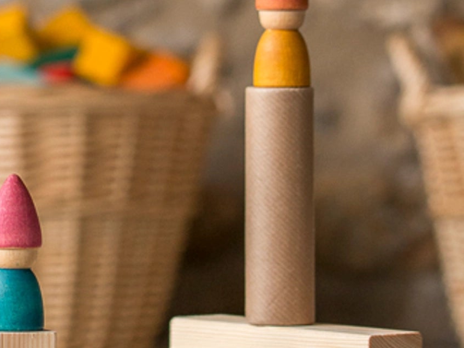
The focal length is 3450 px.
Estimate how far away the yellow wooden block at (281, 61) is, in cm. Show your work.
Edges: (281, 29), (281, 87)
Actual size ≈ 2.5 cm
Apparent size = 87 - 29 = 58 px
Distance = focal length · actual size / apparent size = 3450 · 2.5 / 58 = 148.7 cm
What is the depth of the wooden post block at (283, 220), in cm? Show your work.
Edges: (280, 86), (278, 325)
Actual size ≈ 10.0 cm
Apparent size = √((280 - 278)² + (325 - 86)²) = 239 px
Distance = focal length · actual size / apparent size = 3450 · 10.0 / 239 = 144.4 cm
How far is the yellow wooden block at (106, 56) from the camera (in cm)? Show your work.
Edges: (80, 40), (130, 65)
Actual size ≈ 3.4 cm
Apparent size = √((130 - 80)² + (65 - 40)²) = 56 px
Distance = focal length · actual size / apparent size = 3450 · 3.4 / 56 = 209.5 cm
